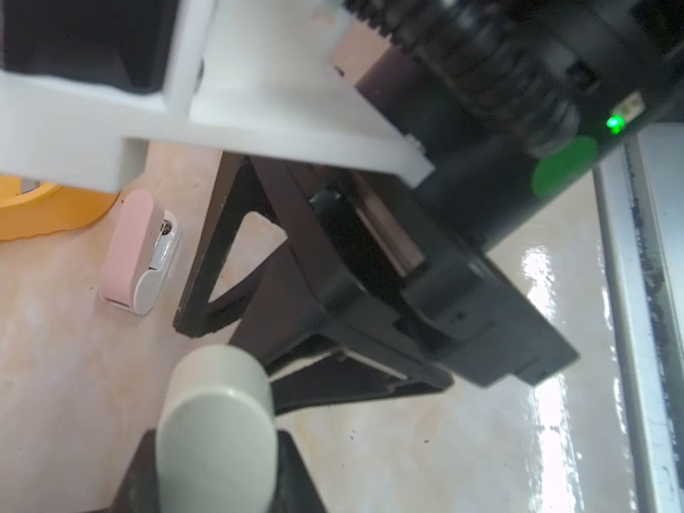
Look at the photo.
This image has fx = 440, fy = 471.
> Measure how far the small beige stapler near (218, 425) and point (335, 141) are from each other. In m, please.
0.053 m
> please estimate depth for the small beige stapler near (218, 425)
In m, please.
0.075 m
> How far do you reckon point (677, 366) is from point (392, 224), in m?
0.205 m
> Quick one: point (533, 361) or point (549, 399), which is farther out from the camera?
Point (549, 399)
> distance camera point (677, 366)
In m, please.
0.249 m
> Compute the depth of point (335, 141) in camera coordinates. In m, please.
0.087 m
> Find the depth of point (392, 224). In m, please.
0.099 m
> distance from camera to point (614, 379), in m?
0.247 m
